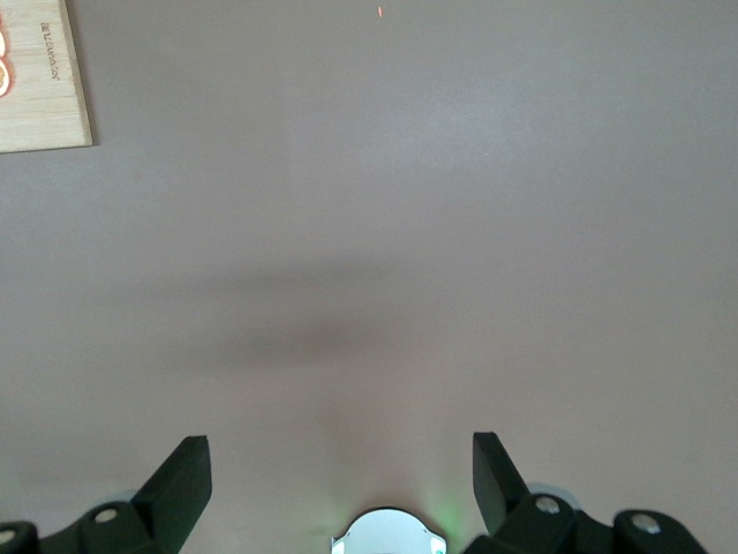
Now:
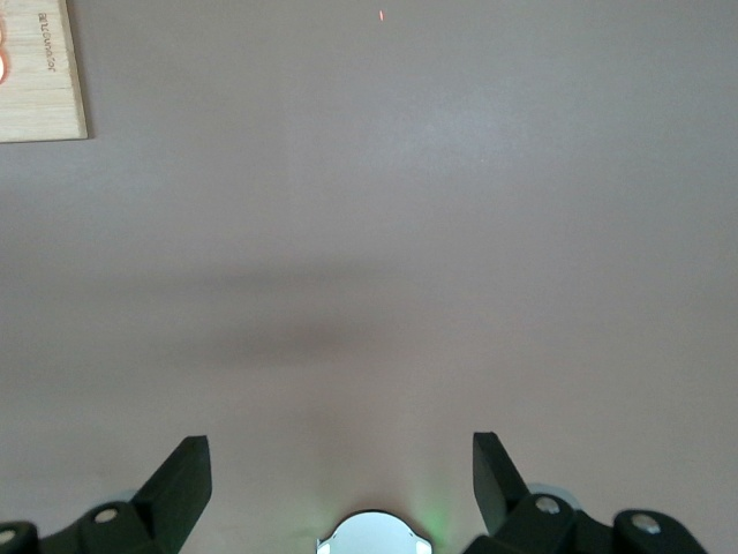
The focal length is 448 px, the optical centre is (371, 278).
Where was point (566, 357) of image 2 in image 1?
[577, 349]
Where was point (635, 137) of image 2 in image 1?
[641, 125]
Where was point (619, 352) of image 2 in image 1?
[631, 343]
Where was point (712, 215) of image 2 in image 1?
[722, 201]
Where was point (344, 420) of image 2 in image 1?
[354, 418]
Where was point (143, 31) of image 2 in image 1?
[144, 37]
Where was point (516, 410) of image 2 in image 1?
[527, 404]
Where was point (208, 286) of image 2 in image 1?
[215, 288]
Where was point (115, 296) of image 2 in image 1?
[125, 300]
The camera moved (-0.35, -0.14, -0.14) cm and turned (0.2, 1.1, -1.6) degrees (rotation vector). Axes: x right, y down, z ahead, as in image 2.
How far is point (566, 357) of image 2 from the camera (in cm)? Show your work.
Match in image 1: (577, 349)
Lens distortion: small
Corrected for the turn = (577, 349) rotated by (-0.2, -1.1, 1.6) degrees = (565, 356)
Disparity in x = 565 - 566 = -1 px, too small to triangulate
Estimated depth ≈ 66.4 cm
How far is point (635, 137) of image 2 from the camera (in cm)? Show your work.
Match in image 1: (641, 125)
Lens distortion: small
Corrected for the turn = (641, 125) rotated by (-0.2, -1.1, 1.6) degrees = (633, 136)
Disparity in x = 633 - 635 = -2 px, too small to triangulate
Estimated depth ≈ 59.7 cm
